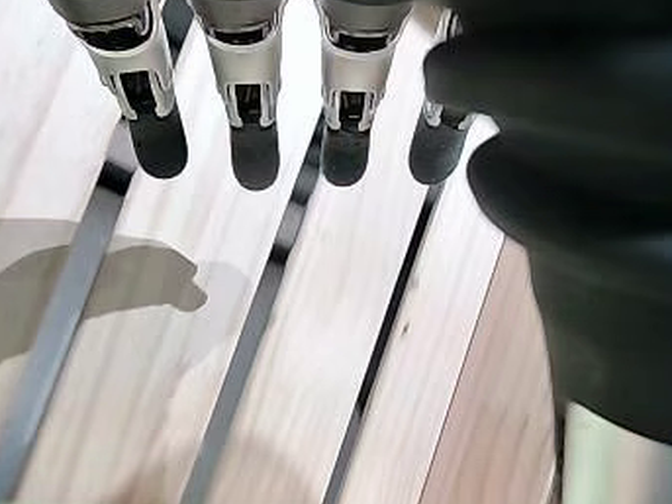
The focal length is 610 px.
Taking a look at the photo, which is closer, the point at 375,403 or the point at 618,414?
the point at 618,414

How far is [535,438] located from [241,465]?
158 millimetres

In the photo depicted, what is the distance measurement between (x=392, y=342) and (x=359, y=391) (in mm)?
32

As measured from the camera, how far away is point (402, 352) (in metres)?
0.327

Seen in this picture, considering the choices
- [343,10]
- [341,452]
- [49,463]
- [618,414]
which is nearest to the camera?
[618,414]

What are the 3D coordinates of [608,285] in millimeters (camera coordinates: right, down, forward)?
(30, 4, 70)

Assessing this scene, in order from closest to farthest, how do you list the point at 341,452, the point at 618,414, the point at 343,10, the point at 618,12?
the point at 618,12, the point at 618,414, the point at 343,10, the point at 341,452

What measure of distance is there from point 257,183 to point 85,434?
0.129 m

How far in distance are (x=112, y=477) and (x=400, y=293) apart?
16.5 centimetres

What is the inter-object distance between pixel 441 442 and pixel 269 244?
0.550 feet

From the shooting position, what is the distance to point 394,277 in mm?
319

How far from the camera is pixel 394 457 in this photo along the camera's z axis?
1.092 feet

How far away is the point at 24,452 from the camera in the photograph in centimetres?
21.9

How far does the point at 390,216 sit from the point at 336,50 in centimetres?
17.2

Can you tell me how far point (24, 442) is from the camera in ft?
0.717

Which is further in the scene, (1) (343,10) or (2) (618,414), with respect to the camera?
(1) (343,10)

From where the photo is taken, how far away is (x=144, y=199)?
23.7 cm

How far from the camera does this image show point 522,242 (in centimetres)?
7.8

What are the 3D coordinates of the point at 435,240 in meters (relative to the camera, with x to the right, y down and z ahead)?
(0.053, -0.005, 0.335)

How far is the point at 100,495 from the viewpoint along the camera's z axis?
237 mm

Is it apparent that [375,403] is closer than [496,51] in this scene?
No

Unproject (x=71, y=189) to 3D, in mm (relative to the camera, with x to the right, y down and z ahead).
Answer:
(-96, -22, 222)

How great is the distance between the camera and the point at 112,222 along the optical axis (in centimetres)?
23.1
